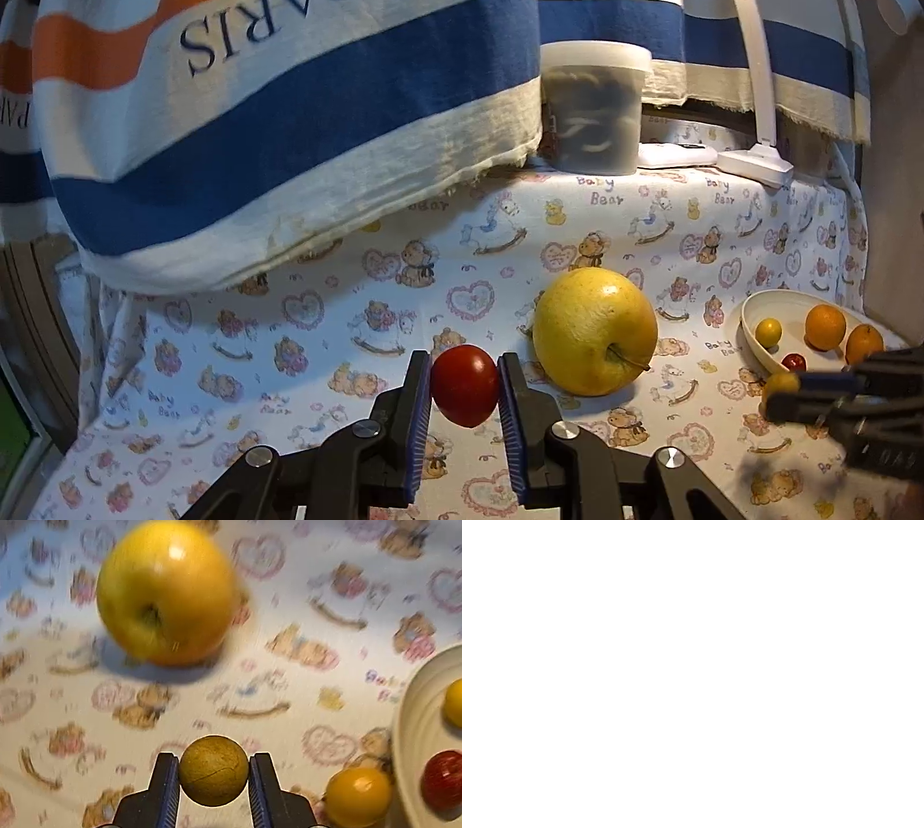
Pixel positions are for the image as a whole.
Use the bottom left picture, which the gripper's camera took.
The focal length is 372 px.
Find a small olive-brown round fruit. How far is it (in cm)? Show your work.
Pixel: (214, 770)
Endpoints: (210, 807), (216, 734)
Size in pixels = √((216 − 210)² + (807 − 734)²) = 73 px
Physical size ≈ 2.3 cm
Distance from the camera = focal length × physical size ÷ size in pixels = 372 × 2.3 ÷ 73 = 11.7 cm
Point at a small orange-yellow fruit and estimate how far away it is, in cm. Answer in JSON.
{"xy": [359, 797], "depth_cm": 13.4}
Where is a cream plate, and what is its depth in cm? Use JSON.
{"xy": [414, 708], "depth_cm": 17.3}
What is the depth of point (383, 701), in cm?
20.2
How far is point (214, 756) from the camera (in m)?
0.109
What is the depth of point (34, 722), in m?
0.212
